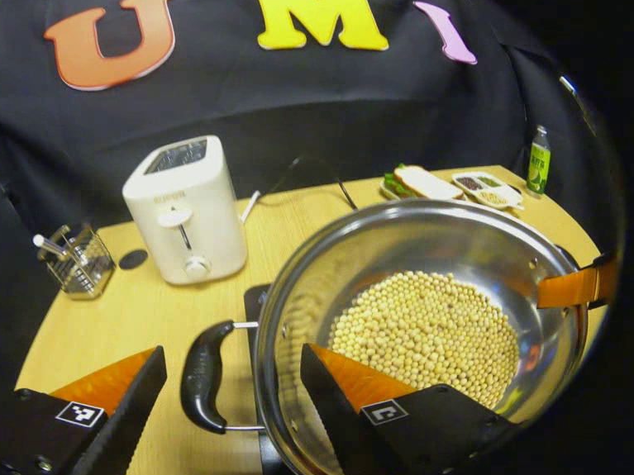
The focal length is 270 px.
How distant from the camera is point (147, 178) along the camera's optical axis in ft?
0.76

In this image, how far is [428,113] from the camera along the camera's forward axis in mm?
593

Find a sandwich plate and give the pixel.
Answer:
(421, 182)

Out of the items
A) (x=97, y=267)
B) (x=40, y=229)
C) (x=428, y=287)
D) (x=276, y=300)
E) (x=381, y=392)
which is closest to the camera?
(x=381, y=392)

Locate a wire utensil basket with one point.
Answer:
[78,261]

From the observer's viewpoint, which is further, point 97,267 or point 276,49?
point 276,49

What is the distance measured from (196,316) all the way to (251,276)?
90mm

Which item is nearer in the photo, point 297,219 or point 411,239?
point 411,239

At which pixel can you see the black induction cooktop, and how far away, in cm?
(253, 302), 23.9 cm

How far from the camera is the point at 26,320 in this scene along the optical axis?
28.6 cm

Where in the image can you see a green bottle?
[538, 160]

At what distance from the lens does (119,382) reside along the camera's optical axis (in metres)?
0.07

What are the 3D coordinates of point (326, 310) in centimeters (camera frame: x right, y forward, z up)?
(1.0, 20.6, -6.6)

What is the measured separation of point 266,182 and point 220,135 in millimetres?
152

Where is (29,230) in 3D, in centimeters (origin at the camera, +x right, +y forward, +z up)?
(-64.8, 33.3, 2.4)

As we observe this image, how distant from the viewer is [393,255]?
0.776 feet

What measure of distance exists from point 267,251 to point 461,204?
0.25 metres

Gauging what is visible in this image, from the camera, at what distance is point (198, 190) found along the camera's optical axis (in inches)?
9.34

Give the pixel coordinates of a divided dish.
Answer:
(483,186)

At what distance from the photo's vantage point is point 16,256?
289 millimetres

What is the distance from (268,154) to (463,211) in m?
0.41

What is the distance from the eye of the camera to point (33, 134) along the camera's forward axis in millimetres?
258
